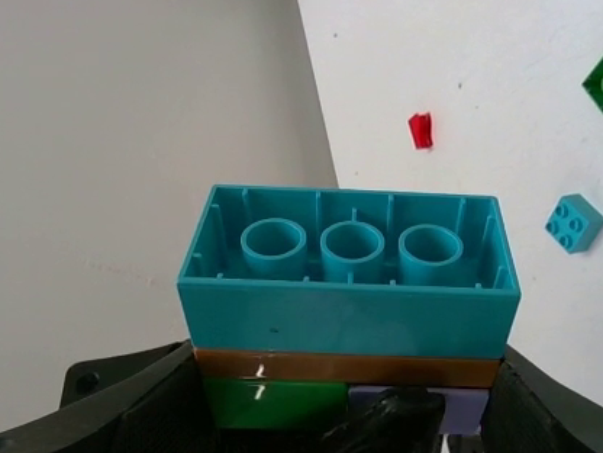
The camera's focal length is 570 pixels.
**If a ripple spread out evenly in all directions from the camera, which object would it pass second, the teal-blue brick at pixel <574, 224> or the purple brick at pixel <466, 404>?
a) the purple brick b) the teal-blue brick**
b

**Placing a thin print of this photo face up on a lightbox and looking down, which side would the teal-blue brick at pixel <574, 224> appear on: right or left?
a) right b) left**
a

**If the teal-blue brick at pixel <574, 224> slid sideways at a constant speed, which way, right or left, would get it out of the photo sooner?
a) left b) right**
b

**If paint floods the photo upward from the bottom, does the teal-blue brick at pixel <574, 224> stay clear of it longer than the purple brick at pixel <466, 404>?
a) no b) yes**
b

